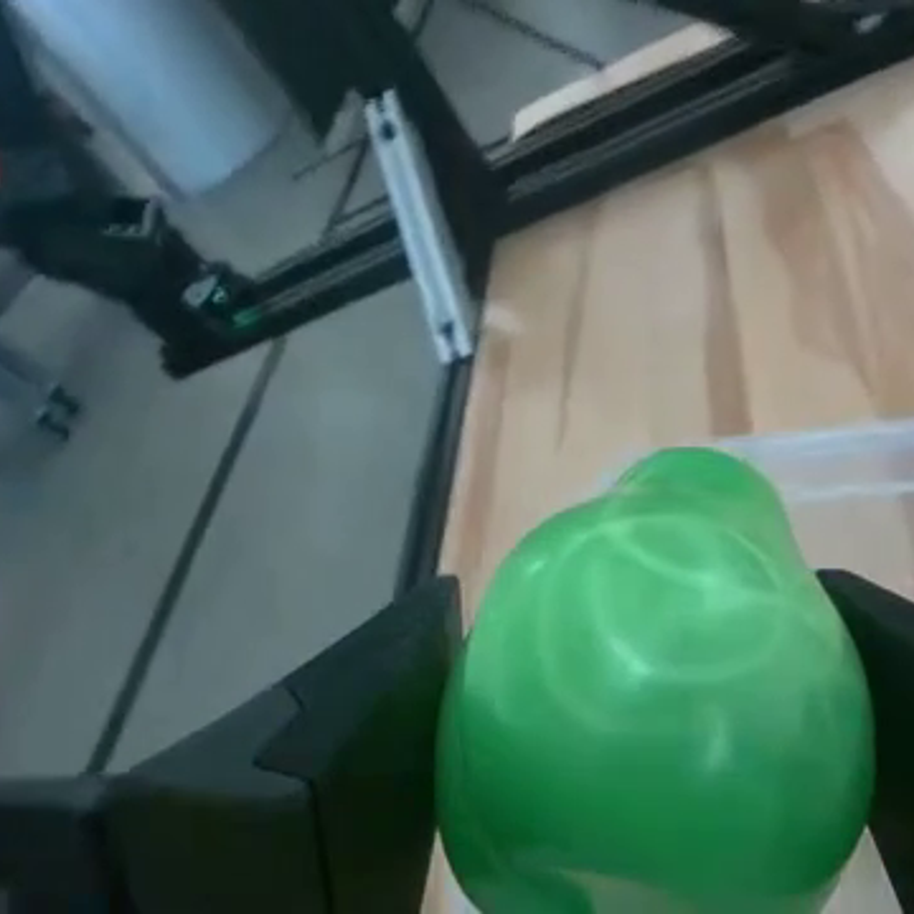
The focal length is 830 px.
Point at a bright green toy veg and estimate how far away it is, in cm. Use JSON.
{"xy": [653, 737], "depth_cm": 7.1}
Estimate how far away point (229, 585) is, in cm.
188.3
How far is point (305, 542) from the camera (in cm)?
184.9
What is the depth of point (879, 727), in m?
0.086
